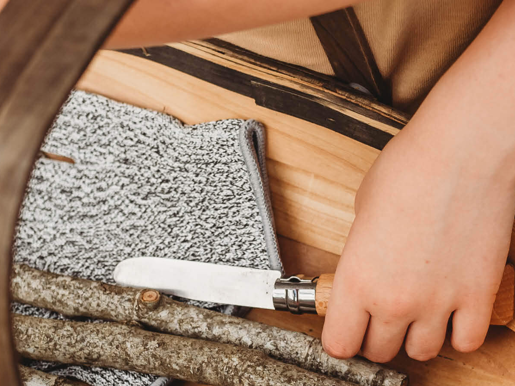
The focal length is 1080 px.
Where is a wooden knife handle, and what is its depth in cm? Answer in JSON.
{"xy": [494, 316], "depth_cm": 45.5}
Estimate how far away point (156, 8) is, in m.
0.376
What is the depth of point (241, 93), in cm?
50.2
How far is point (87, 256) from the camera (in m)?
0.519
